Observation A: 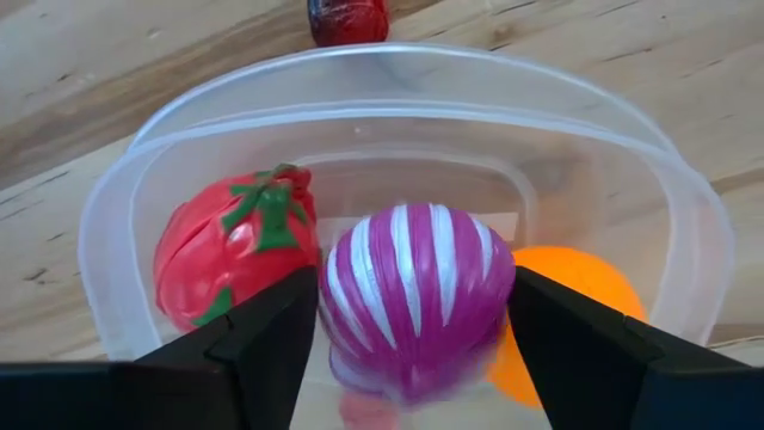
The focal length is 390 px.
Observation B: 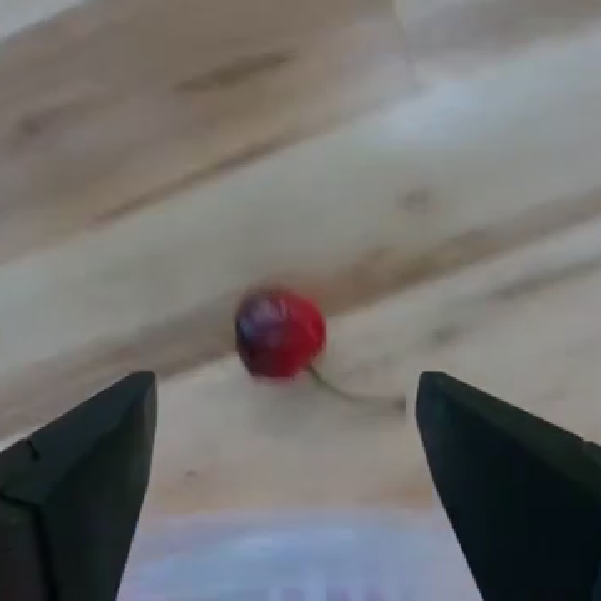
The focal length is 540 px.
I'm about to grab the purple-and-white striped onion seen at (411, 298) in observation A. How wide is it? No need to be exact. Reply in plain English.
Close to 5 cm.

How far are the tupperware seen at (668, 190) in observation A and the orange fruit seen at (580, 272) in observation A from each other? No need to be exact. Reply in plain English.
Roughly 5 cm.

